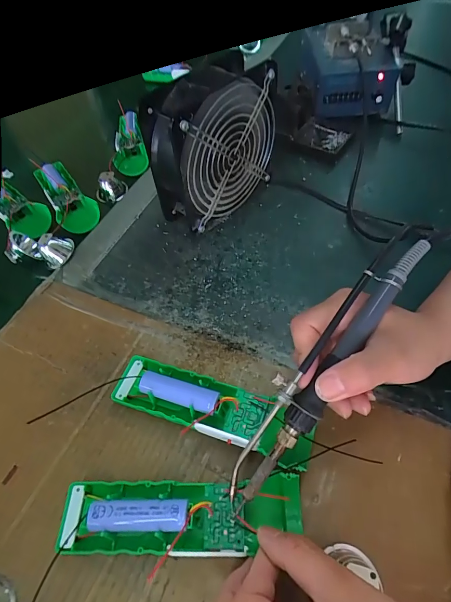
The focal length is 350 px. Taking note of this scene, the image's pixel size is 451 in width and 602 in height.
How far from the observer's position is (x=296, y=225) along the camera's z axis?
41.0cm

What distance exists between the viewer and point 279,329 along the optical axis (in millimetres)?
338

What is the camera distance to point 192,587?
0.22 metres

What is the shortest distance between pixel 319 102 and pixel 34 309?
40.7cm

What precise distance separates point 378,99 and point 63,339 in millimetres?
470

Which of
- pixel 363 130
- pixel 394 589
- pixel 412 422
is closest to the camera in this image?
pixel 394 589

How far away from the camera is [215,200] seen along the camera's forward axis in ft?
1.24

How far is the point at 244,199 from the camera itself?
0.42 meters

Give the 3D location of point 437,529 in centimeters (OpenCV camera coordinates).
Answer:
(14.3, 15.4, 23.5)

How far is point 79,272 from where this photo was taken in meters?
0.37

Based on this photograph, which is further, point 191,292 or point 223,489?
point 191,292

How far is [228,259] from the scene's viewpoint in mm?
386

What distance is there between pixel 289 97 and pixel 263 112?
0.10 meters

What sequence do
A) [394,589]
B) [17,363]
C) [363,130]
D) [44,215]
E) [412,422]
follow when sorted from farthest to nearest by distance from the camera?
1. [363,130]
2. [44,215]
3. [17,363]
4. [412,422]
5. [394,589]

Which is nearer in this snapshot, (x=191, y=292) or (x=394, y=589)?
(x=394, y=589)

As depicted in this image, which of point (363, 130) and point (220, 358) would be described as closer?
point (220, 358)

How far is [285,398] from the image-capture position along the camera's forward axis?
0.709 ft

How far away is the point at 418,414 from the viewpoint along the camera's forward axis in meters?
0.28

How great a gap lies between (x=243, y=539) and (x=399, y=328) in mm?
166

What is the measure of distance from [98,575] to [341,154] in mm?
498

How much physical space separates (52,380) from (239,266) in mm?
212

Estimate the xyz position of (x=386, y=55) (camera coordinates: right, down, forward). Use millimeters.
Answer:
(185, -282, 399)

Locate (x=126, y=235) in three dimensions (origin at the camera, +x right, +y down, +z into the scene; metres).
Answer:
(-0.114, -0.075, 0.401)
